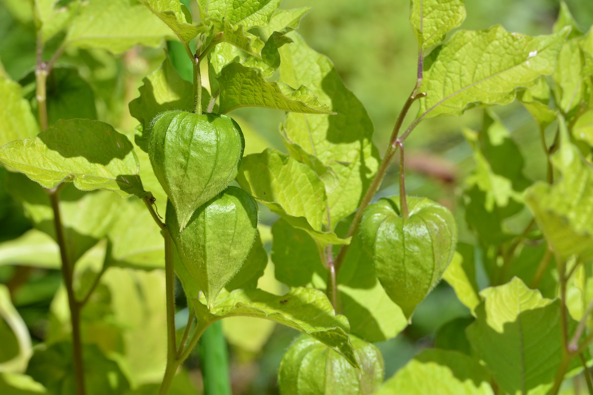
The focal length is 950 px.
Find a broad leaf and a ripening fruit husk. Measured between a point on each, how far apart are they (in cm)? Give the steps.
Broad leaf: at (332, 130), depth ≈ 43.0 cm
Ripening fruit husk: at (409, 247), depth ≈ 39.1 cm
Gap in the image plane ≈ 6.0 cm
Depth gap = 43.0 - 39.1 = 3.9 cm
Straight-line distance = √(gap in the image plane² + depth gap²) = √(6.0² + 3.9²) = 7.2 cm
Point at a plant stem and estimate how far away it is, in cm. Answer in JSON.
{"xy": [402, 183], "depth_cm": 39.9}
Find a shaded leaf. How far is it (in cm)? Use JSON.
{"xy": [287, 314], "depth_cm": 37.7}
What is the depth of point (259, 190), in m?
0.39
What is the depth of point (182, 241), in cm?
35.4
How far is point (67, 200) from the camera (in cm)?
54.0
